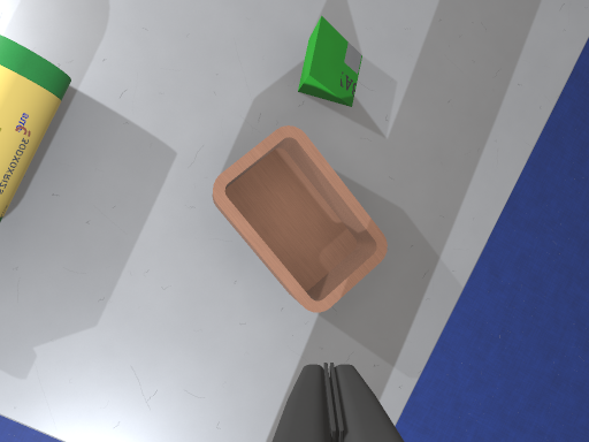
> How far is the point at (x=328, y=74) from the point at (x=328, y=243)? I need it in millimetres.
122 millimeters
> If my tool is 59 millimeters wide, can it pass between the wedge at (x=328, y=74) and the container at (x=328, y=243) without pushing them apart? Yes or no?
no
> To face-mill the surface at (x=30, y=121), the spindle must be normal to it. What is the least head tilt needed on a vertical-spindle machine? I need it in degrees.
64°
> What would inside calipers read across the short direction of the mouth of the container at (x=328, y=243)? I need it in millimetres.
57 millimeters
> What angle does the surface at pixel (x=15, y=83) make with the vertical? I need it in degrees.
60°
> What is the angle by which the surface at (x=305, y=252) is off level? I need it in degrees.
0°
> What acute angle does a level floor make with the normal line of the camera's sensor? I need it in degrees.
78°
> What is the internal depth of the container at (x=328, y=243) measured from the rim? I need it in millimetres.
38 millimeters
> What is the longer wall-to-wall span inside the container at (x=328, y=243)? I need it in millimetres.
96 millimeters
